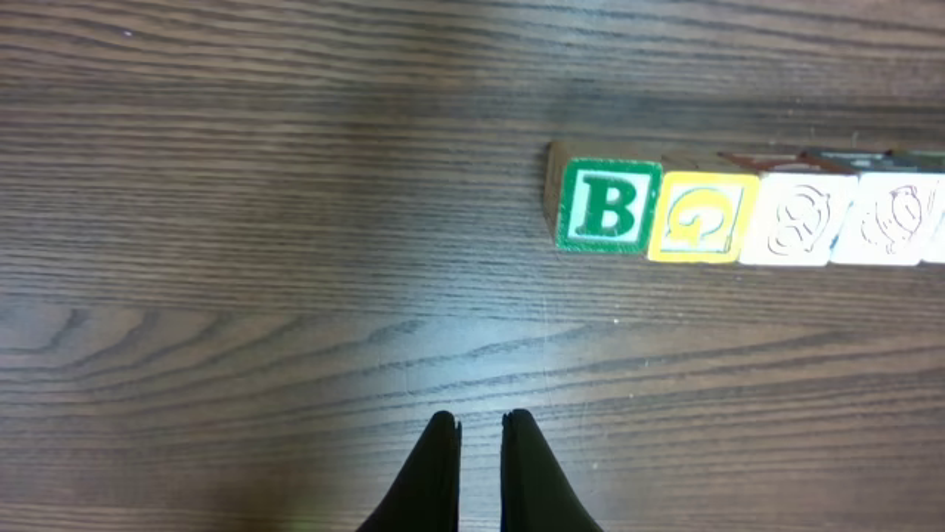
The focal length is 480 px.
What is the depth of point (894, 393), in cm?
21.5
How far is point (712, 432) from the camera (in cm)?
22.6
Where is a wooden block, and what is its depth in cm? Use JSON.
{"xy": [601, 182], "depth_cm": 14.4}
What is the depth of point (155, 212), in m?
0.180
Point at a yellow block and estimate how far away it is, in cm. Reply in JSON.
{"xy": [706, 198], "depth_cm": 14.6}
